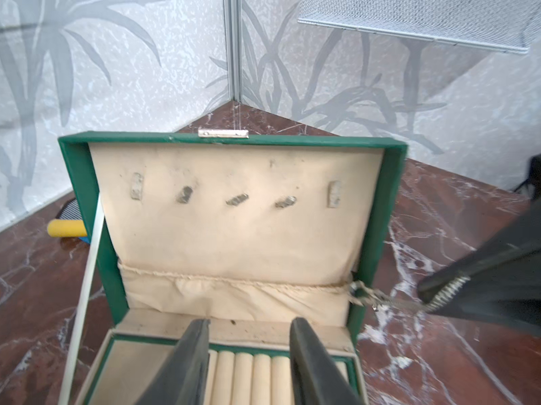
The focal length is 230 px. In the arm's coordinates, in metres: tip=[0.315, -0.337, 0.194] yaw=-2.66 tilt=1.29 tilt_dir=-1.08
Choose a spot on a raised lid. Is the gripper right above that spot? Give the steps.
Raised lid: pixel (234, 224)
Where the gripper would land: (250, 393)
Error right in the image ~ -0.012 m
Error up in the image ~ 0.091 m
Image right, in the arm's axes = (cos(yaw), sin(yaw)) = (cos(-2.66), sin(-2.66)) = (-0.886, -0.463)
Image up, in the arm's axes = (-sin(yaw), cos(yaw)) = (0.463, -0.886)
Move = error right * image right + error up * image up = -0.012 * (-0.886, -0.463) + 0.091 * (0.463, -0.886) = (0.053, -0.075) m
Target = tip + move = (0.315, -0.337) + (0.053, -0.075) = (0.368, -0.412) m
Distance to move = sqrt(0.053**2 + (-0.075)**2) = 0.092 m
Lined up (within 0.02 m)? 0.092 >= 0.02, so no
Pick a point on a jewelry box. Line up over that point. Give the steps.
Jewelry box: pixel (76, 168)
Where the gripper would land: (250, 393)
Error right in the image ~ -0.126 m
Error up in the image ~ 0.101 m
Image right, in the arm's axes = (cos(yaw), sin(yaw)) = (cos(-2.66), sin(-2.66)) = (-0.886, -0.463)
Image up, in the arm's axes = (-sin(yaw), cos(yaw)) = (0.463, -0.886)
Move = error right * image right + error up * image up = -0.126 * (-0.886, -0.463) + 0.101 * (0.463, -0.886) = (0.158, -0.031) m
Target = tip + move = (0.315, -0.337) + (0.158, -0.031) = (0.473, -0.368) m
Distance to move = sqrt(0.158**2 + (-0.031)**2) = 0.161 m
Lined up before the move (within 0.02 m)? 0.161 >= 0.02, so no
